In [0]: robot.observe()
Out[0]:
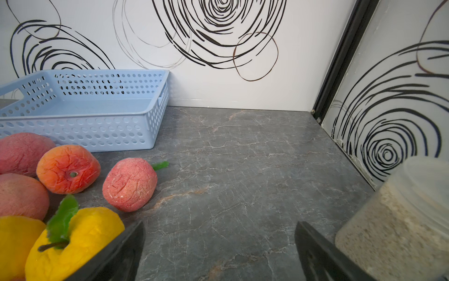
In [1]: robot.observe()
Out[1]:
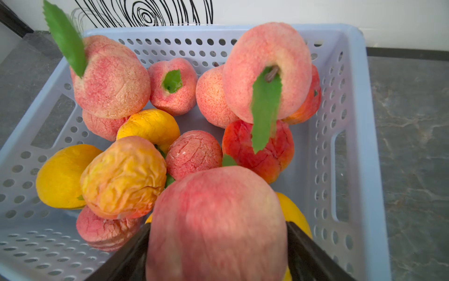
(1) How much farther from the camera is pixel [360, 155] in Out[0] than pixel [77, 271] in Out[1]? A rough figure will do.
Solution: 22 centimeters
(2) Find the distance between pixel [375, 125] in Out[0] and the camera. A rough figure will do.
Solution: about 32 centimeters
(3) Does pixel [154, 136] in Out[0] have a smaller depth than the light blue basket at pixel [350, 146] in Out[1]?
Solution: no
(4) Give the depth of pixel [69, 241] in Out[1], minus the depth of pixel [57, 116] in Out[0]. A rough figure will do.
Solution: -8 centimeters
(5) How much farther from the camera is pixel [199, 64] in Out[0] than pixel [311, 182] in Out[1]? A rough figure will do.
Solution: 28 centimeters
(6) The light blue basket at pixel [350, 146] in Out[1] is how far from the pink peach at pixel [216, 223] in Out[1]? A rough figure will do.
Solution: about 11 centimeters
